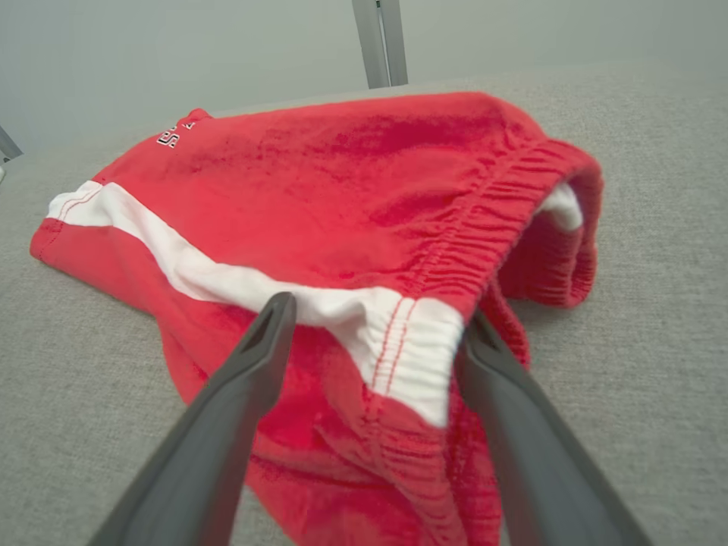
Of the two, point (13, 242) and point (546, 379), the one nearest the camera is point (546, 379).
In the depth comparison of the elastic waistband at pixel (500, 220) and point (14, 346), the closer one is the elastic waistband at pixel (500, 220).
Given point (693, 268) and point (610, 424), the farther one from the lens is point (693, 268).
